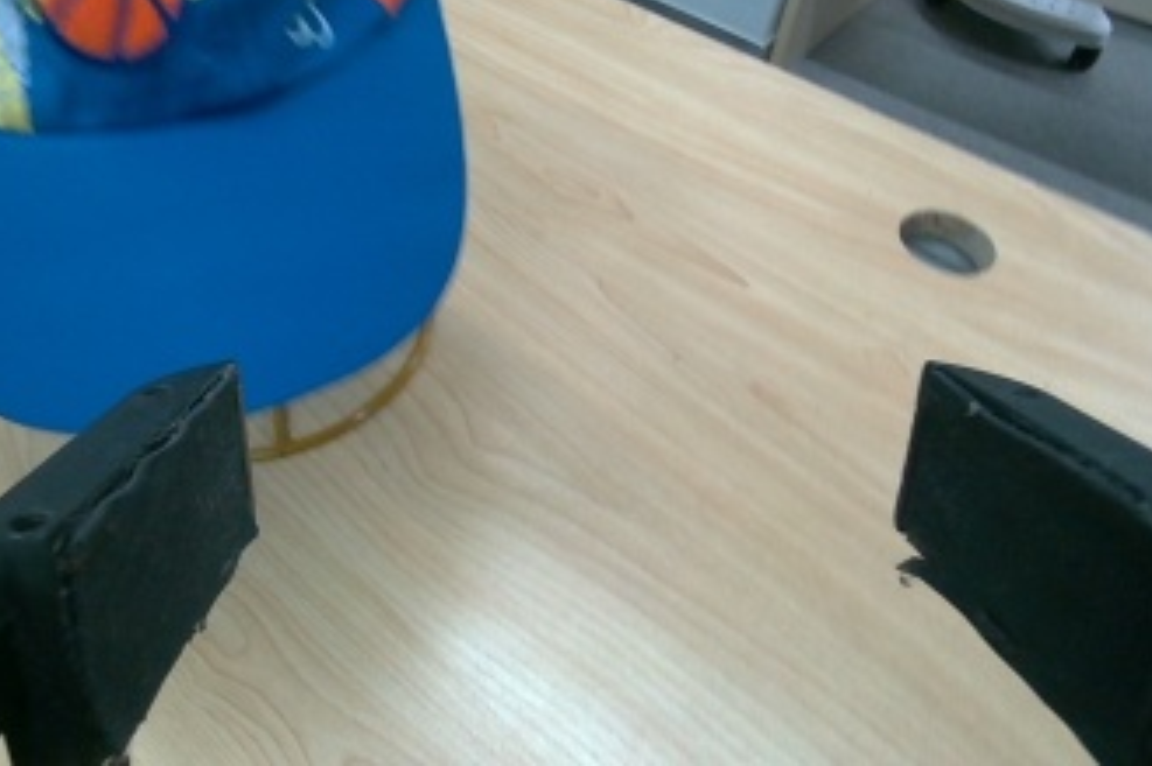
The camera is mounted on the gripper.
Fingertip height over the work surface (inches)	7.4
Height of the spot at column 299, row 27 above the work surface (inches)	7.3
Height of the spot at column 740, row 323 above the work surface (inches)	0.0
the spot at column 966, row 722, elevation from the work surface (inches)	0.0
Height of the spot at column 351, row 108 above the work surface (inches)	6.4
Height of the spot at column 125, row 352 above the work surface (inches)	5.5
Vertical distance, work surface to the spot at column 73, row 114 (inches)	7.0
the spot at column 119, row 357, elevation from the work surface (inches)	5.5
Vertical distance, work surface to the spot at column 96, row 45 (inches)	7.5
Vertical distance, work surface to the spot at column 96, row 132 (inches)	6.8
